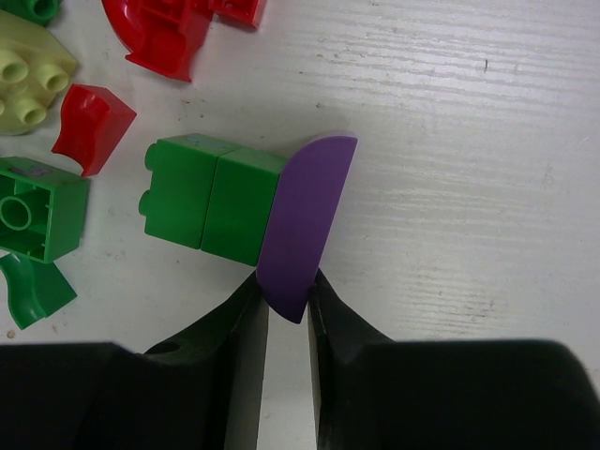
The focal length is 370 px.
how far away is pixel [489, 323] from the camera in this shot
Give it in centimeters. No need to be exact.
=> 16 cm
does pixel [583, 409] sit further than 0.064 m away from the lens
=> No
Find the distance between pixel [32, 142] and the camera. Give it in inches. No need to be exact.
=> 6 in
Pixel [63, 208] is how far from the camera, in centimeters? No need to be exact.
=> 14 cm
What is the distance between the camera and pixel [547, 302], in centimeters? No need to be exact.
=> 15 cm
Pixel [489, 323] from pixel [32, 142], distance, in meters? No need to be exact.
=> 0.21 m
